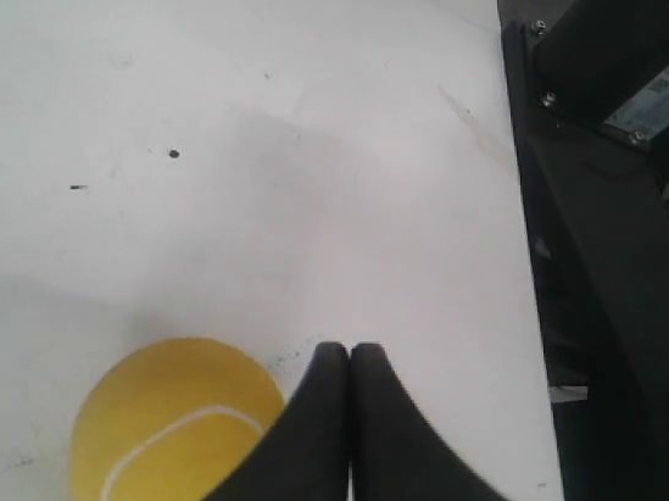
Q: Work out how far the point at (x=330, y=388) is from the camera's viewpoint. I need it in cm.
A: 9.6 cm
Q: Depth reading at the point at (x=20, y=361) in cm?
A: 18.9 cm
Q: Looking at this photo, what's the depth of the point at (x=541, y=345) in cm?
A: 26.7 cm
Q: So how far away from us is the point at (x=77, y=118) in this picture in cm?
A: 24.3 cm
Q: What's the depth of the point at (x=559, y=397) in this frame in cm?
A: 26.2 cm
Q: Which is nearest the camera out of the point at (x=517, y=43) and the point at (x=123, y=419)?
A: the point at (x=123, y=419)
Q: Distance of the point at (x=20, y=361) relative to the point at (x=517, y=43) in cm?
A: 32.4 cm
